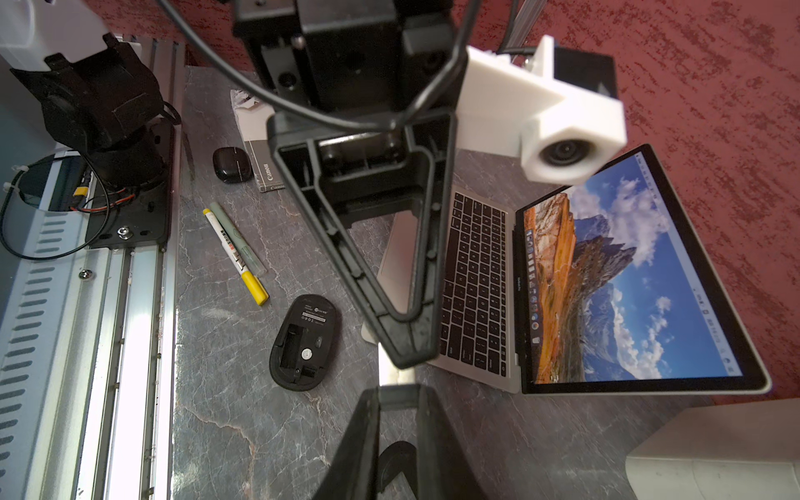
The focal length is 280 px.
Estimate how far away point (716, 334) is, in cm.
24.3
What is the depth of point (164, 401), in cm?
26.2
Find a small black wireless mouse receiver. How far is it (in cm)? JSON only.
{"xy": [301, 349], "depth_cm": 28.8}
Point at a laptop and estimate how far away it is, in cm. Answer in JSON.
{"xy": [587, 303], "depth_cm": 34.3}
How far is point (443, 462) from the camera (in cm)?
6.4
